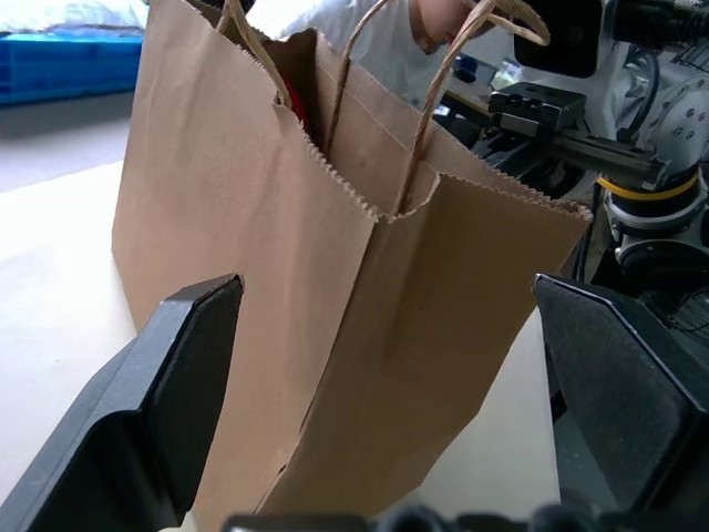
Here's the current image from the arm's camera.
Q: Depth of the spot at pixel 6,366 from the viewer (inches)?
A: 7.5
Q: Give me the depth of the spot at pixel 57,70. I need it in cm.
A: 37.3
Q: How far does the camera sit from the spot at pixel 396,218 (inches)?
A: 3.6
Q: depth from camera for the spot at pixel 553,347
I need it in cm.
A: 9.5
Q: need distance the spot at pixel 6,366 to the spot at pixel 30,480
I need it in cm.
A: 17.8
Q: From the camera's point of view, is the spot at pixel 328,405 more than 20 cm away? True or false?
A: False.
